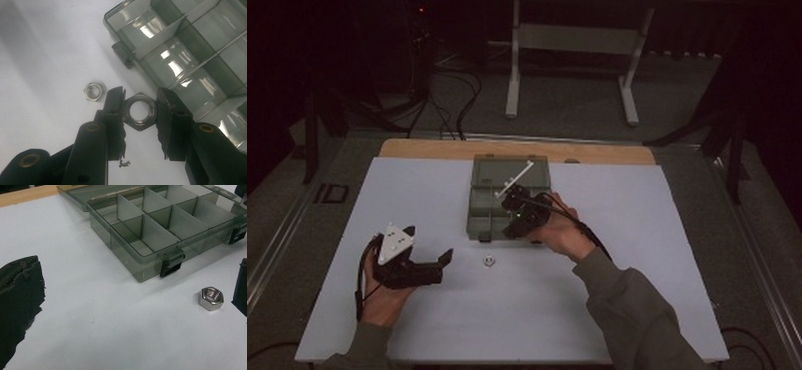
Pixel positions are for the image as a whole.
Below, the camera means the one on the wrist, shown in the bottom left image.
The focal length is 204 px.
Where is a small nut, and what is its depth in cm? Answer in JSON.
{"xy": [211, 298], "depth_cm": 19.7}
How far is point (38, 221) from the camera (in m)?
0.31
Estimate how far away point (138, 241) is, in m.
0.28
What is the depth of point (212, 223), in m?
0.28
